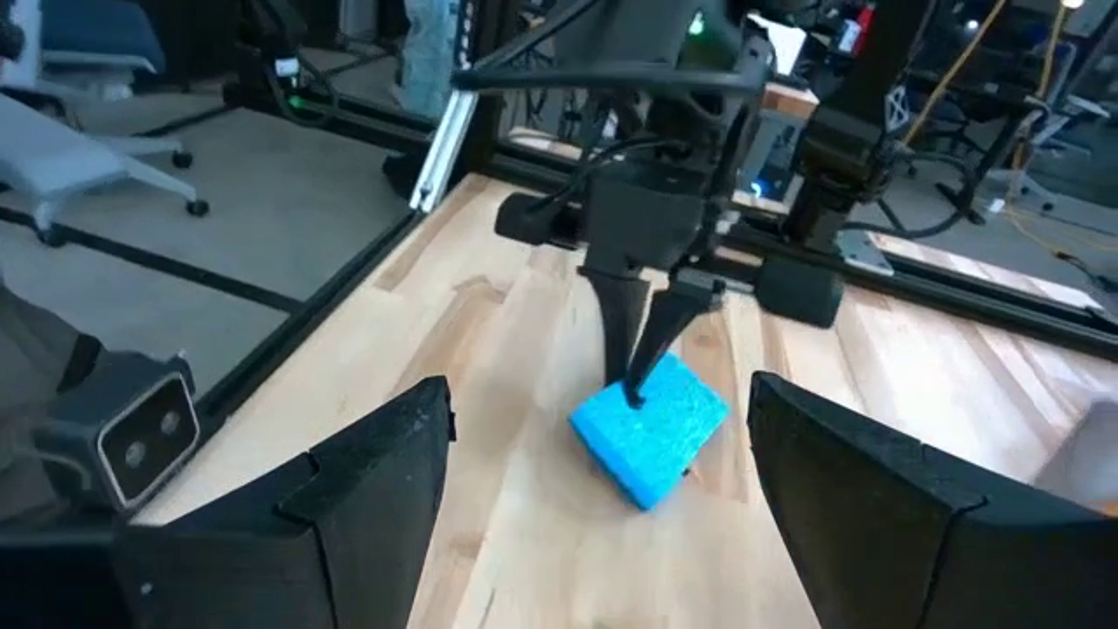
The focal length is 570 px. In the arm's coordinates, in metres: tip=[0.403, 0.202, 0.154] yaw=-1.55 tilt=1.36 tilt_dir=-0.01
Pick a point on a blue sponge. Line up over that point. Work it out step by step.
Blue sponge: pixel (647, 439)
Where the gripper would land: below the image
Gap right in the image ~ 0.060 m
Gap up in the image ~ 0.142 m
Image right, in the arm's axes = (cos(yaw), sin(yaw)) = (cos(-1.55), sin(-1.55)) = (0.021, -1.000)
Image up, in the arm's axes = (-sin(yaw), cos(yaw)) = (1.000, 0.021)
Move = gap right * image right + gap up * image up = 0.060 * (0.021, -1.000) + 0.142 * (1.000, 0.021) = (0.143, -0.057) m
New position = tip + move = (0.403, 0.202) + (0.143, -0.057) = (0.546, 0.145) m
Distance to move = sqrt(0.143**2 + (-0.057)**2) = 0.154 m
Lined up already (within 0.02 m)? 0.154 >= 0.02, so no
